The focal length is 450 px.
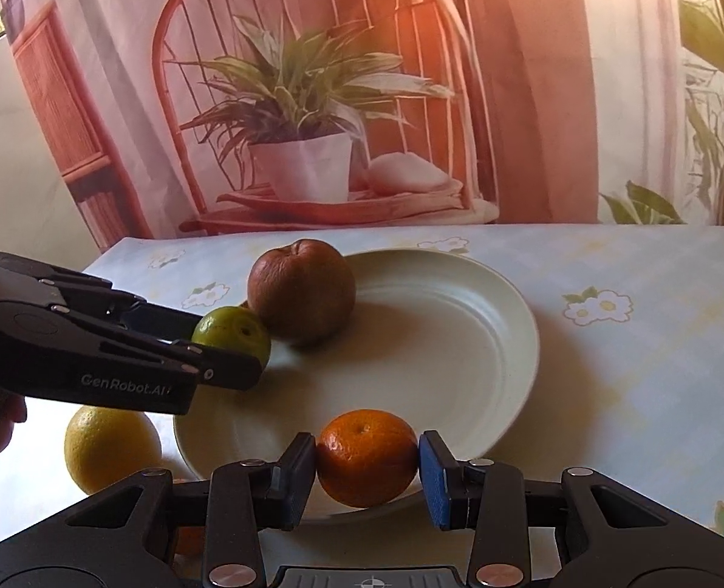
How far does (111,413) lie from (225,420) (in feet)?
0.212

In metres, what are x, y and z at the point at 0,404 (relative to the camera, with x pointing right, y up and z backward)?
(-0.152, -0.042, -0.142)

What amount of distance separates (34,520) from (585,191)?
0.556 metres

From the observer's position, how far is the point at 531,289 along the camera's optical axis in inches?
11.13

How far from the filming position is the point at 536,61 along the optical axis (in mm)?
364

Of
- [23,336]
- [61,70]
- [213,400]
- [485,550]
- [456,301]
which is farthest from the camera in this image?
[61,70]

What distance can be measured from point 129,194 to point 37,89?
27.7cm

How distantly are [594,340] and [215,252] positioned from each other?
37.0 centimetres

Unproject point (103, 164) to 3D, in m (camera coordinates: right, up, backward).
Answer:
(-0.418, 0.220, -0.635)

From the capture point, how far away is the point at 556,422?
0.636 ft

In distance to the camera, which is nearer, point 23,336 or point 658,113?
point 23,336

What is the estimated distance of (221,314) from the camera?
248mm

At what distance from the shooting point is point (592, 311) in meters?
0.249

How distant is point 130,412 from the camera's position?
0.678 feet

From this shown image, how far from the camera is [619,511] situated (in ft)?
0.231

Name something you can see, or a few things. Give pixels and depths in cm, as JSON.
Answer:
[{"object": "orange mandarin", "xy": [366, 457], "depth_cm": 13.0}]

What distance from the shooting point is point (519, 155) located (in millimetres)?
430

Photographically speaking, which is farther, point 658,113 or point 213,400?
point 658,113
